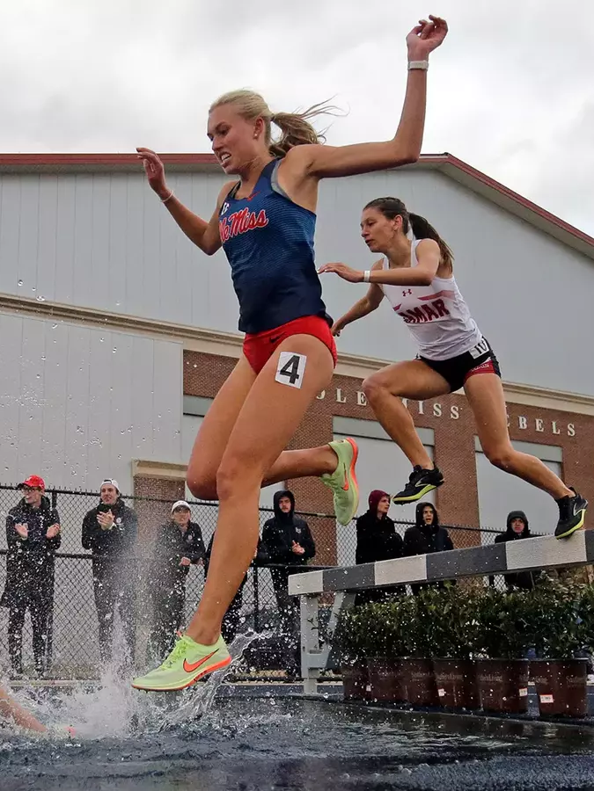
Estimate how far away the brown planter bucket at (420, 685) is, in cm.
638.7
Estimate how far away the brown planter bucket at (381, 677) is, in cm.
672.7
